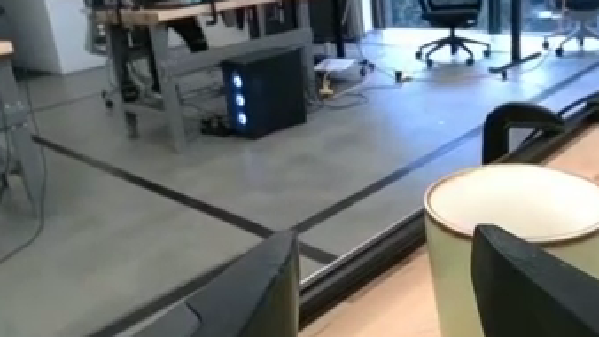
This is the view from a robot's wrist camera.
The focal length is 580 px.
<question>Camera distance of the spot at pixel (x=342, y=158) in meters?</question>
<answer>It's about 3.0 metres away.</answer>
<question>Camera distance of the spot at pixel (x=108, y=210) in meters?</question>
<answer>It's about 2.7 metres away.</answer>
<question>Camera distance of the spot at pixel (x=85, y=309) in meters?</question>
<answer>It's about 2.0 metres away.</answer>
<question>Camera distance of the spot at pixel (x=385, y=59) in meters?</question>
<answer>It's about 5.0 metres away.</answer>
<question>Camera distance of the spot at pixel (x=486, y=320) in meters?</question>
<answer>It's about 0.1 metres away.</answer>
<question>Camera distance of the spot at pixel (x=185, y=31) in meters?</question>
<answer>It's about 3.5 metres away.</answer>
